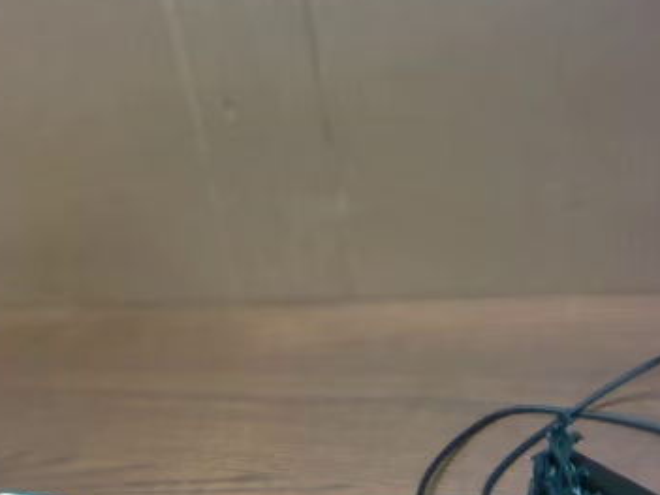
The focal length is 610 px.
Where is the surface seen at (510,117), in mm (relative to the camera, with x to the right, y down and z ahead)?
(157, -115, 570)

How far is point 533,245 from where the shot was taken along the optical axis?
61.7cm

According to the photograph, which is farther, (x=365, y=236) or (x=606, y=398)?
(x=365, y=236)

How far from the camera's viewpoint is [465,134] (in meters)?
0.584

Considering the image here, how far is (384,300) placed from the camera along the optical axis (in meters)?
0.673

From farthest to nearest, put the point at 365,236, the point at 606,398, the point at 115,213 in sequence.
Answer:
the point at 115,213, the point at 365,236, the point at 606,398

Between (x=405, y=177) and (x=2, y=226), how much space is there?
0.518m

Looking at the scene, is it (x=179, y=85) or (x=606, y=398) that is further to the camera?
(x=179, y=85)

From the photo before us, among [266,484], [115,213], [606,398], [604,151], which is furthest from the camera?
[115,213]

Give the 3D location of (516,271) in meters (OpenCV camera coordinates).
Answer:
(0.179, 0.024, 0.632)

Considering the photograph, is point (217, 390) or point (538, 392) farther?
point (217, 390)

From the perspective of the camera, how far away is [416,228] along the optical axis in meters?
0.633

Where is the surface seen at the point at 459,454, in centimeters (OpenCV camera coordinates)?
(9.3, 15.2, 46.5)

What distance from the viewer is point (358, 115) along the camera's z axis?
59.6 centimetres

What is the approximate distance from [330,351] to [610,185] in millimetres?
292

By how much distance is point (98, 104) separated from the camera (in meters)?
0.643

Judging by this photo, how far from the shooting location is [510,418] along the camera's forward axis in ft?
1.608

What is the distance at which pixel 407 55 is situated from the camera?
56.3cm

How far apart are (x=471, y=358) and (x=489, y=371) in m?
0.024

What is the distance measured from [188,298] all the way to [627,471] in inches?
18.91

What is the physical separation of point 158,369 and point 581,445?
389 mm

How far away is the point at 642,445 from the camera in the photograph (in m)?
0.452

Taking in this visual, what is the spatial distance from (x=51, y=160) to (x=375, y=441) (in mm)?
487
